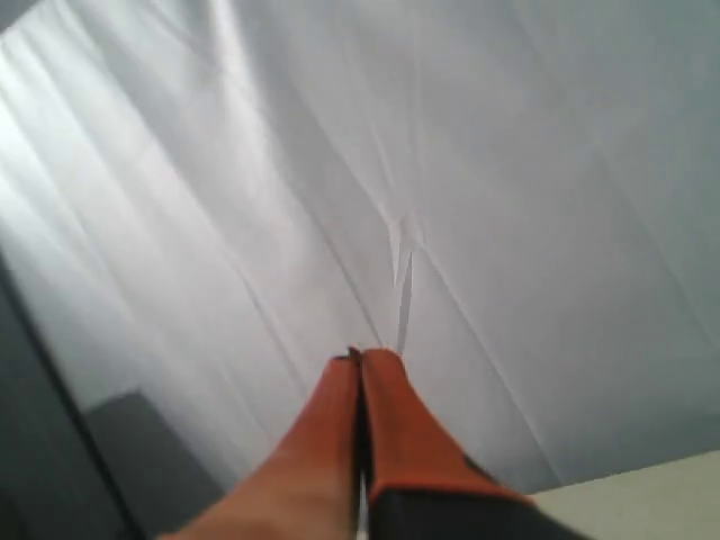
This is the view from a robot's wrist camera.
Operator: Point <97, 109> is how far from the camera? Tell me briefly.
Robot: The depth is 86.0 cm.
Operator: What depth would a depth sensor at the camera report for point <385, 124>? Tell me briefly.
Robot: Maybe 71.3 cm.
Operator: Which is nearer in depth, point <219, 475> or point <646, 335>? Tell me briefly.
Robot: It's point <646, 335>.
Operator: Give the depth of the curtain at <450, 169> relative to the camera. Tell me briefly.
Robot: Its depth is about 70.0 cm.
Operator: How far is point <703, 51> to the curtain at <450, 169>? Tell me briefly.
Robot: Straight line: 29.0 cm.
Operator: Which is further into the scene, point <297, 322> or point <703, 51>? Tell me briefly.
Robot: My answer is point <297, 322>.
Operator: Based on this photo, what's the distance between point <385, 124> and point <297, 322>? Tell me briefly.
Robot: About 32.3 cm, straight-line.
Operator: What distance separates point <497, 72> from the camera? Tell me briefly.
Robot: It's 65.3 cm away.
